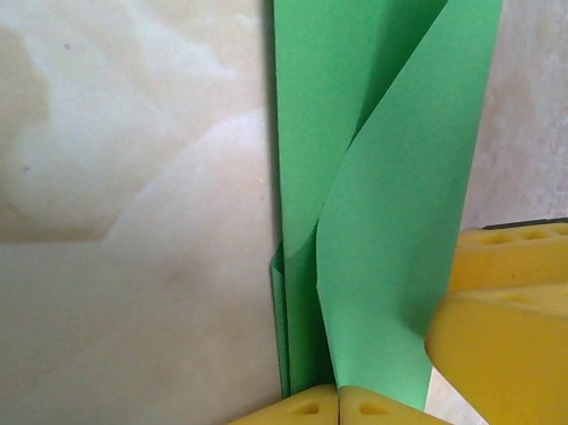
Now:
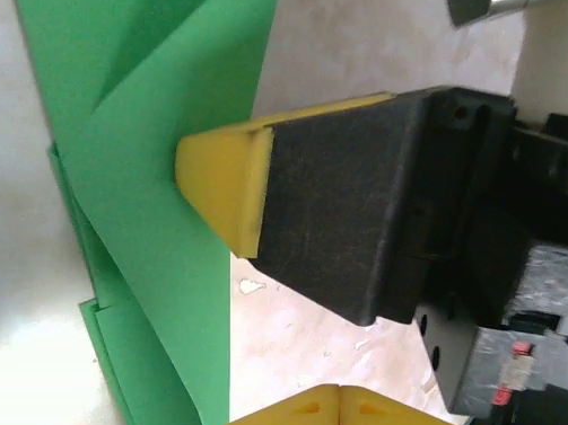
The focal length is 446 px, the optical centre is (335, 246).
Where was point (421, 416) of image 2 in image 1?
on the gripper
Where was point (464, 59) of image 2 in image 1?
[558, 149]
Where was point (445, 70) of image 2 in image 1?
[547, 160]
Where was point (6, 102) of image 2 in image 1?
[254, 204]
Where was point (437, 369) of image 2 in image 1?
moved
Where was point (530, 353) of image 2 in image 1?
out of view
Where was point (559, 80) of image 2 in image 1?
out of view
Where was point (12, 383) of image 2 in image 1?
out of view
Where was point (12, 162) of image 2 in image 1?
[247, 279]
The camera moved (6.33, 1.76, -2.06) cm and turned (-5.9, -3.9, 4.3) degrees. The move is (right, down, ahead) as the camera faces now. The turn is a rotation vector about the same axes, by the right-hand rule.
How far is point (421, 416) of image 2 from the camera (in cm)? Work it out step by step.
Match in image 1: it moves with the camera, so can't triangulate
Estimated depth ~ 7.6 cm
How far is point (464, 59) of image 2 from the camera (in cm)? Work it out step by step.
Match in image 1: (558, 149)
Lens distortion: small
With the camera's turn undone = (558, 149) rotated by (5.9, 3.9, -4.3) degrees = (595, 76)
Disparity in x = 595 - 464 = 131 px
Pixels from centre = 595 - 335 = 260 px
Depth = (focal length * move right - pixels from centre * move ahead) / disparity = (446 * 6.33 - 260 * (-2.06)) / 131 = (2823.18 - (-535.6)) / 131 = 3358.78 / 131 = 25.6 cm
